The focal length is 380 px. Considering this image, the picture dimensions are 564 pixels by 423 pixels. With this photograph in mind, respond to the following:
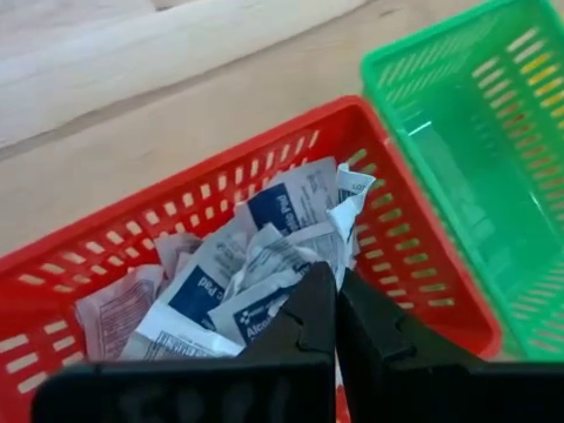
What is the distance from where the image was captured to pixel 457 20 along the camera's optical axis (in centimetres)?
16.4

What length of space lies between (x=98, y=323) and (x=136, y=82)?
0.113 m

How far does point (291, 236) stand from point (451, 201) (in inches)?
4.25

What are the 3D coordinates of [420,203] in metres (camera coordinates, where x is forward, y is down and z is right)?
(0.142, -0.003, 0.053)

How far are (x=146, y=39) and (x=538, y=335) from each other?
0.235m

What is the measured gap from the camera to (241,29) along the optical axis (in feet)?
0.674

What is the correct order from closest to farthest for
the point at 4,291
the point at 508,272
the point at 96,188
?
1. the point at 4,291
2. the point at 96,188
3. the point at 508,272

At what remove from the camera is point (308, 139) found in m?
0.152

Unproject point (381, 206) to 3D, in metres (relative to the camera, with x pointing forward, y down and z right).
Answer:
(0.160, -0.002, 0.042)

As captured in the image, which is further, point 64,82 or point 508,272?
point 508,272

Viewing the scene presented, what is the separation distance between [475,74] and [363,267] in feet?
0.437

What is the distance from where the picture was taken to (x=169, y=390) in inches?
1.42

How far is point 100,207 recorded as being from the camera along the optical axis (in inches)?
6.88

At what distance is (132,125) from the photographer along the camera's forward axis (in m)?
0.185

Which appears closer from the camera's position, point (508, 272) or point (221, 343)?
point (221, 343)

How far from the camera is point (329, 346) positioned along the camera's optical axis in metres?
0.063

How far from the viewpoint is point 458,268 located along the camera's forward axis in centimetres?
14.1
